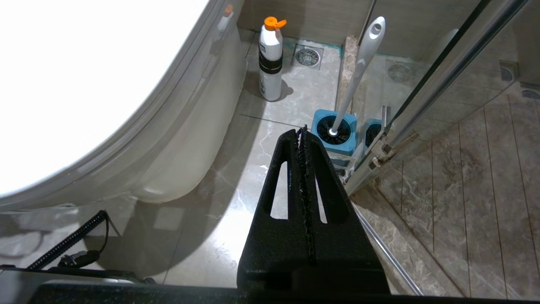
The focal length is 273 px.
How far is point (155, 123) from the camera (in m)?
0.348
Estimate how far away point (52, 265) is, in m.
0.637
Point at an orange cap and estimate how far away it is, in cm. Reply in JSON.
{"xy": [271, 23], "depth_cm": 59.0}
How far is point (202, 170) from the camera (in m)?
0.678
